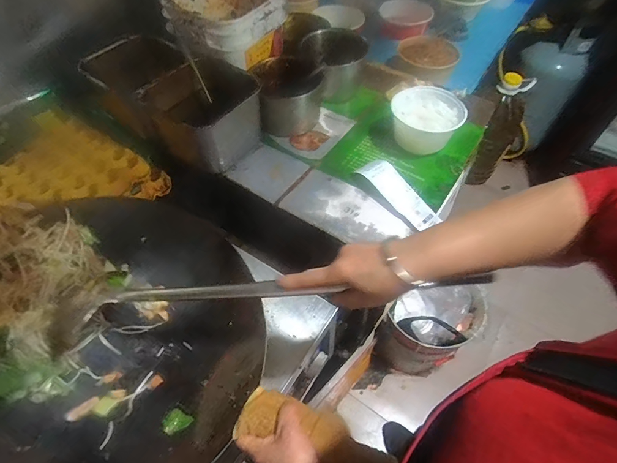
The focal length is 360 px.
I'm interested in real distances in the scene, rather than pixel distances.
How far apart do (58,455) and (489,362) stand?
130.4 cm

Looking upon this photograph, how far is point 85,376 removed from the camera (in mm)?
483

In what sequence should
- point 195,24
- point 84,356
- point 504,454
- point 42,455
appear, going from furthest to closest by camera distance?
point 195,24 → point 84,356 → point 42,455 → point 504,454

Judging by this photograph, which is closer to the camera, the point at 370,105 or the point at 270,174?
the point at 270,174

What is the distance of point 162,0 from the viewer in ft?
2.260

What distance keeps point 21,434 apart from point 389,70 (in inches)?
38.97

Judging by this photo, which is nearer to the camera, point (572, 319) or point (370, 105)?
point (370, 105)

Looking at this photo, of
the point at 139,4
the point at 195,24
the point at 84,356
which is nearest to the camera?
the point at 84,356

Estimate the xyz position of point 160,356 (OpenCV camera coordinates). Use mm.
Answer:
(-218, 184, 523)

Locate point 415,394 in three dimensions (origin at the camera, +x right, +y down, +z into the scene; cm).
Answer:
(37.2, 56.8, 123.8)

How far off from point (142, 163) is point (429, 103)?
0.597 meters

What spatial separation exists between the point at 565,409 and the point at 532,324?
1344 mm

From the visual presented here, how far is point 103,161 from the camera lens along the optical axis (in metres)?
0.769

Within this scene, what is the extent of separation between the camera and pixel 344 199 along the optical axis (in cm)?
65.0

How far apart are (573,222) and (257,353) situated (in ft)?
1.279

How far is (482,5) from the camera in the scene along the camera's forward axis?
1217 mm

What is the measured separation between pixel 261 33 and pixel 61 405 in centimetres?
70.6

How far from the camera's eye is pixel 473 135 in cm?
74.6

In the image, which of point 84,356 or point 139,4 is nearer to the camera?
point 84,356

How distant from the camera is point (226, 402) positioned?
1.503 ft

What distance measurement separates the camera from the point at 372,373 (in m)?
1.239

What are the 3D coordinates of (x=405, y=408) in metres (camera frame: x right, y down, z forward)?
(0.332, 0.606, 1.217)

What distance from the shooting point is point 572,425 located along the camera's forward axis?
0.186 meters
